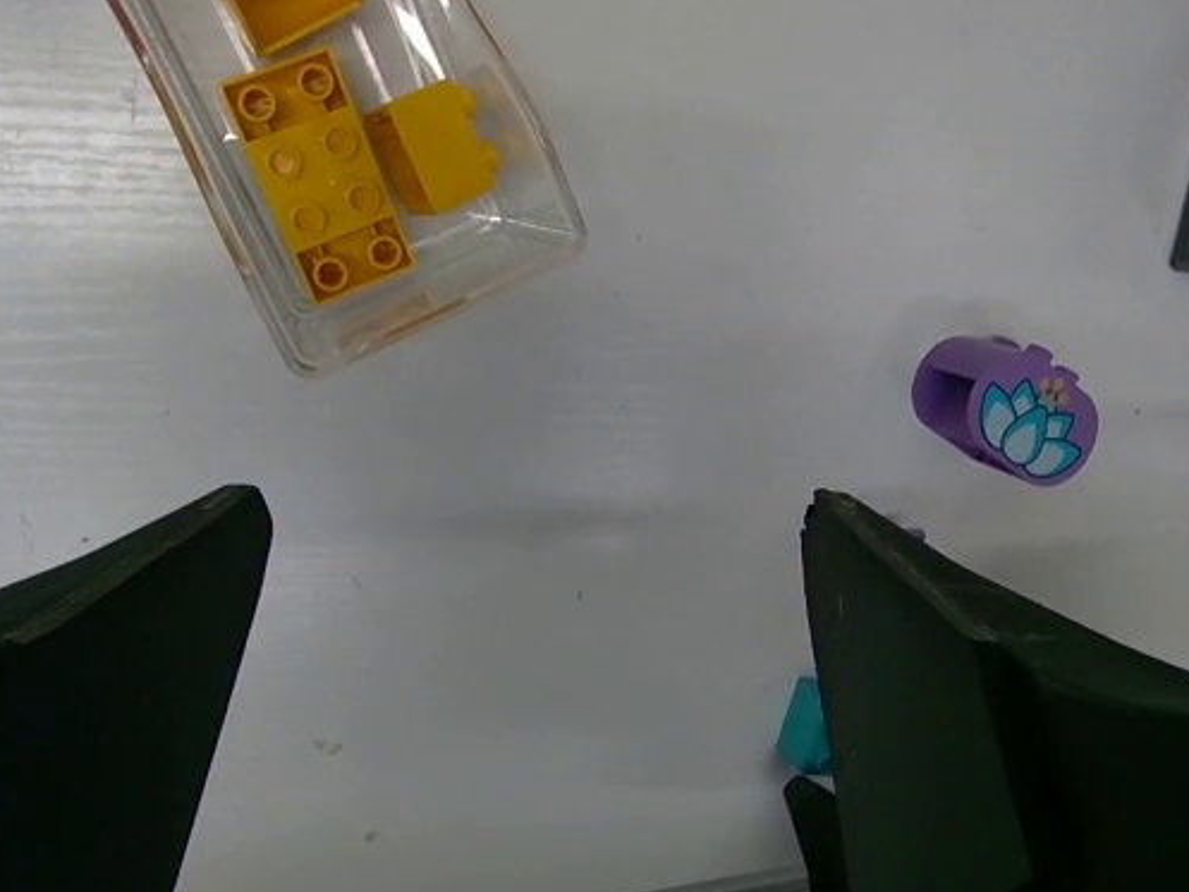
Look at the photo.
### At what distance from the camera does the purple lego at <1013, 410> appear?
32.8 cm.

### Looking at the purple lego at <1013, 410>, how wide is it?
4.2 cm.

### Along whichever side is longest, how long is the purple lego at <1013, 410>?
6.8 cm.

